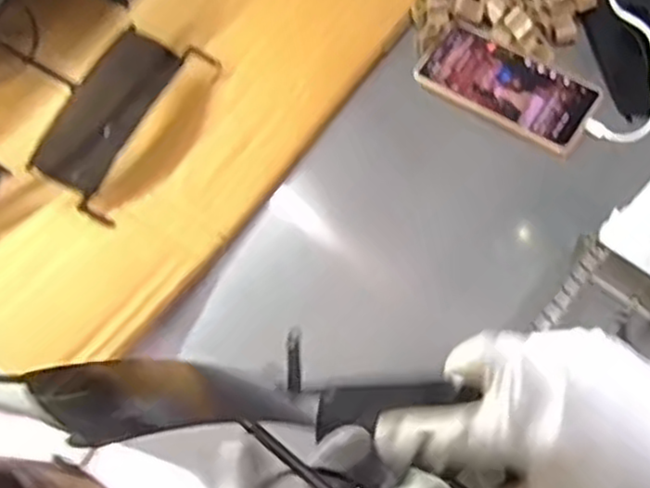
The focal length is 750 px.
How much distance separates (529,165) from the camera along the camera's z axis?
2.043ft

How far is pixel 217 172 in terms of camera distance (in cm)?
67.3

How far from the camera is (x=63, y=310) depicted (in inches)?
24.51

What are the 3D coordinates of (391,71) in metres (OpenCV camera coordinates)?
(0.065, -0.161, 0.697)

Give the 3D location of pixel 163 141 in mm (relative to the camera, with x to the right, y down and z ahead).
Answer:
(-135, -90, 688)

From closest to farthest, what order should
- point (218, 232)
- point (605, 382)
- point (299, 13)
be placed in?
point (605, 382) < point (218, 232) < point (299, 13)

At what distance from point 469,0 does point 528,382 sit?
47.0 cm

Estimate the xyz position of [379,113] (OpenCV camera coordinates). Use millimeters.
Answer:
(53, -120, 685)

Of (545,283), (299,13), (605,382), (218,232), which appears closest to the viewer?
(605,382)

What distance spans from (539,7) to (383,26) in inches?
5.85

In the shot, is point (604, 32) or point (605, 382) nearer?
point (605, 382)

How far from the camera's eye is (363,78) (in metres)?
0.706

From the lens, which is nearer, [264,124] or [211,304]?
[211,304]

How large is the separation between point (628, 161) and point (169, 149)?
1.311 ft

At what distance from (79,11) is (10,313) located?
0.263 m

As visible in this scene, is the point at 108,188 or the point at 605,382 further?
the point at 108,188

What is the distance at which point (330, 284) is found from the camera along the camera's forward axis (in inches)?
24.59

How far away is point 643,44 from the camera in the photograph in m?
0.660

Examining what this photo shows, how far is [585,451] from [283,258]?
365mm

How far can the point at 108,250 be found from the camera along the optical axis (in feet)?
2.127

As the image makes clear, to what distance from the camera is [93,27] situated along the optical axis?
69.5cm

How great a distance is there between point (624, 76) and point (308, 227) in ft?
1.067

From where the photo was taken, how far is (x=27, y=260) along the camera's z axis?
2.123 feet
